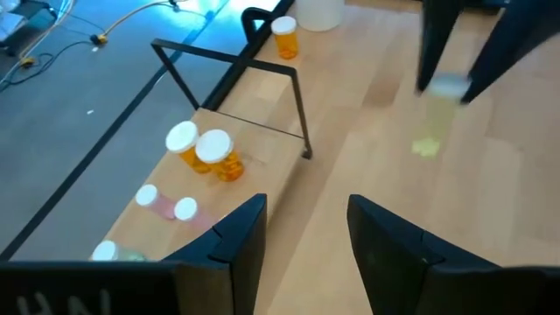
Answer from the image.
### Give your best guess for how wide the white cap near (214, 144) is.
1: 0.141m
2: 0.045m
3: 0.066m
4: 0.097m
2

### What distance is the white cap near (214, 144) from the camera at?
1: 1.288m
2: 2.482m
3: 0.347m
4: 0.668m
3

